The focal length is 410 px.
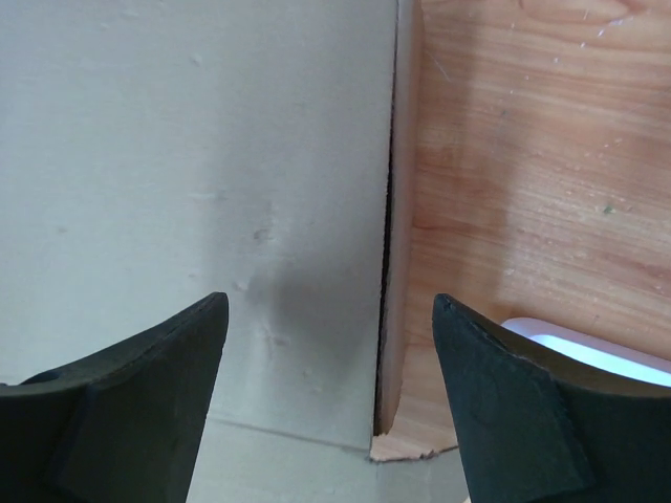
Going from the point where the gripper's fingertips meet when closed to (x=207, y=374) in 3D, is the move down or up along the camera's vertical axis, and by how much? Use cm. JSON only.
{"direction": "down", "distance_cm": 2.0}

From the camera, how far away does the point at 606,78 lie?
0.591ft

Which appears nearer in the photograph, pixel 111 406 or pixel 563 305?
pixel 111 406

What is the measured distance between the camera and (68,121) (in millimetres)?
182

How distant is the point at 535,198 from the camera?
0.20 m

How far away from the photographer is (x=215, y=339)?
0.14 meters

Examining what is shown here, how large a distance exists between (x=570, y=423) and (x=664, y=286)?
0.576 feet

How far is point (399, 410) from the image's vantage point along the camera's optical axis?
9.41 inches

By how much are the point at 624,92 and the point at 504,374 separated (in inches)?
6.40

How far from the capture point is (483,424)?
0.327 ft

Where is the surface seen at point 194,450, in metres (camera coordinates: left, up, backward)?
(0.040, -0.058, -0.117)

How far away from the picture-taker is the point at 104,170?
0.596ft

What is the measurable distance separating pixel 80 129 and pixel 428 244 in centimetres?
17.5

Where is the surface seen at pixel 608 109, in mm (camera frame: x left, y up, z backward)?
(-125, 63, -182)

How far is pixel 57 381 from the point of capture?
0.07 meters

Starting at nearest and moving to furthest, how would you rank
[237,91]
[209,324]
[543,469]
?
1. [543,469]
2. [209,324]
3. [237,91]

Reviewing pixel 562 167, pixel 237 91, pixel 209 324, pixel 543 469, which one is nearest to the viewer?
pixel 543 469

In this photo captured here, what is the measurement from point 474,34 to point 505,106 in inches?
1.45

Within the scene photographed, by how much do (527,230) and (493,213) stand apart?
19 mm

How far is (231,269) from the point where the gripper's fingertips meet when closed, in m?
0.05

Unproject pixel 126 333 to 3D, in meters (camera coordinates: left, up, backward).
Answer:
(0.098, -0.040, -0.192)

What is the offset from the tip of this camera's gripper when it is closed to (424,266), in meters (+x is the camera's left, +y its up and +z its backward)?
(-0.055, 0.010, -0.069)

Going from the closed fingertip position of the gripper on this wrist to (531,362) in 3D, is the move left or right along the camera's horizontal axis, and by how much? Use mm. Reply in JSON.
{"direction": "right", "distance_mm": 48}

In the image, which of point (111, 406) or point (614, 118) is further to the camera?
point (614, 118)

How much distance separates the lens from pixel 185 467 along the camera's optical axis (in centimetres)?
10.9

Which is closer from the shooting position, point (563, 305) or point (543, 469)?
point (543, 469)

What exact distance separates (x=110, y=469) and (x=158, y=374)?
22 millimetres
